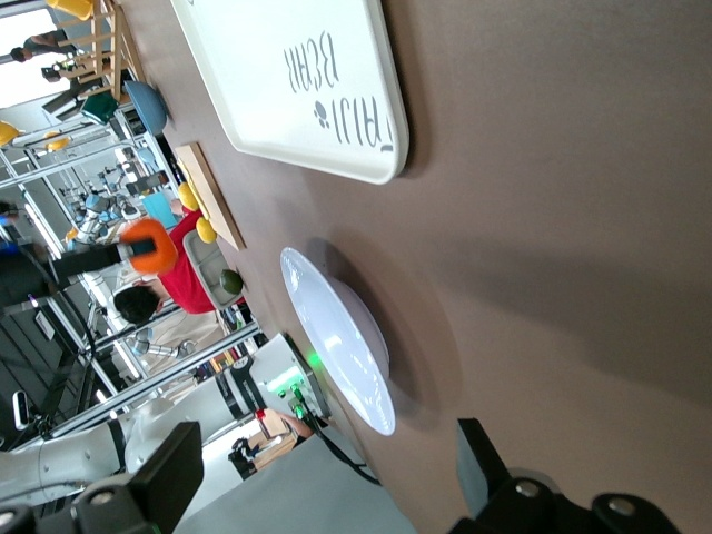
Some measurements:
camera-to-spot at pixel (226, 117) distance (cm): 51.0
camera-to-spot at pixel (193, 38) distance (cm): 47.8
camera-to-spot at pixel (403, 120) distance (cm): 21.7
camera-to-spot at pixel (260, 389) distance (cm): 94.0
